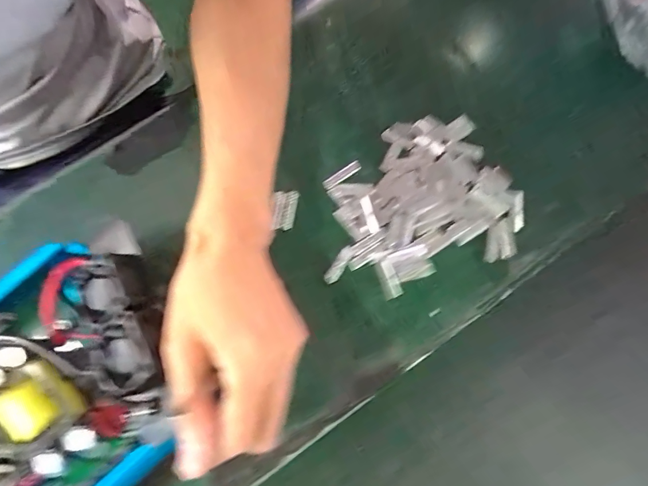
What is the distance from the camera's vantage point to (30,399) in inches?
9.42

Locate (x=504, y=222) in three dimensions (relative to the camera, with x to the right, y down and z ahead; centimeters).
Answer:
(14.6, -1.7, 35.0)

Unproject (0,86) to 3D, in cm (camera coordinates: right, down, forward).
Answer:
(-29.0, -14.0, 34.2)

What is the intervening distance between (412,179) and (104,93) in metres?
0.330

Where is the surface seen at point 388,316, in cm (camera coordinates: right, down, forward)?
(4.9, 5.7, 32.1)

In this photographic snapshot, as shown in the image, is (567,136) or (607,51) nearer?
(607,51)

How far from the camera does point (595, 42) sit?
0.389 meters

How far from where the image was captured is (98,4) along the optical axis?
37.7 centimetres

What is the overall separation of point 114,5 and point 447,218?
0.382 metres

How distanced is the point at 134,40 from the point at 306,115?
0.226 m

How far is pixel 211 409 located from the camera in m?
0.210

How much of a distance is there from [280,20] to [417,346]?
0.858 ft

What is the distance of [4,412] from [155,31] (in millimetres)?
419

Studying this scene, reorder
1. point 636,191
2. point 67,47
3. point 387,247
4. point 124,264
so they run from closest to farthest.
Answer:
1. point 124,264
2. point 387,247
3. point 67,47
4. point 636,191

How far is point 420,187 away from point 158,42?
34.9cm

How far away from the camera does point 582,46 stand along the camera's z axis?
40.4cm

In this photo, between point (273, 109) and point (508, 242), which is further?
point (508, 242)

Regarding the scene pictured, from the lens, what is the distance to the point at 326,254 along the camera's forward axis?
1.076ft

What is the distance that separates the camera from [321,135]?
1.118ft

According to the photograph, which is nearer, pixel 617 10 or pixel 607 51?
pixel 617 10

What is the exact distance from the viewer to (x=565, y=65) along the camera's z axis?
442 mm

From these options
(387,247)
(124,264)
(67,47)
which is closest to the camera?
(124,264)

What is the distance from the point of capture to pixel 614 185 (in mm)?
434
